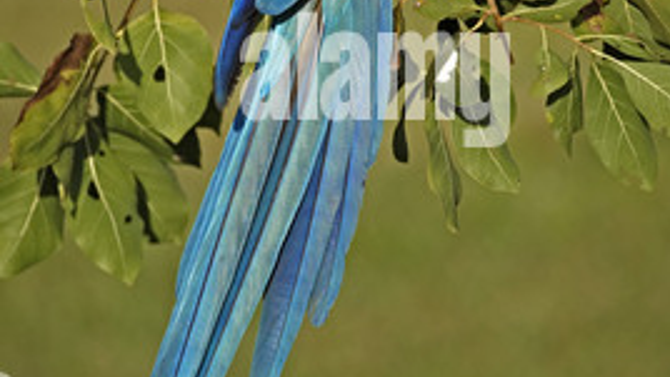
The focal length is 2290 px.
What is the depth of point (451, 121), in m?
1.732
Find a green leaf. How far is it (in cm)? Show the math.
Location: (441, 158)
Edge pixels: (431, 63), (453, 230)
Apparent size = sqrt((453 - 431)**2 + (230 - 63)**2) = 168 px
Actual size ~ 12.5 cm
Depth = focal length * actual size / apparent size = 2290 * 12.5 / 168 = 170.4 cm
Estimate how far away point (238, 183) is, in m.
1.632
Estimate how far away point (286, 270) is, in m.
1.649
